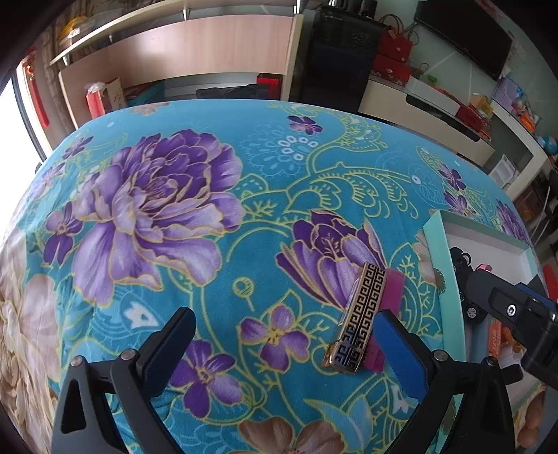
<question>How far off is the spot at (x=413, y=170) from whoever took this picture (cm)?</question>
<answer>23.3 centimetres</answer>
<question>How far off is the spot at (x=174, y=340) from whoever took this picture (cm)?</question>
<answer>8.1 centimetres</answer>
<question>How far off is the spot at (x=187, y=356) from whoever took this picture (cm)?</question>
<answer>10.9 centimetres</answer>
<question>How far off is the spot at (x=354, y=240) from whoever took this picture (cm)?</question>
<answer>17.3 centimetres</answer>
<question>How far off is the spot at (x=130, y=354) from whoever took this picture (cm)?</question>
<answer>6.0 centimetres</answer>
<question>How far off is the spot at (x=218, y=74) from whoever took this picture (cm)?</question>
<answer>105.2 centimetres</answer>
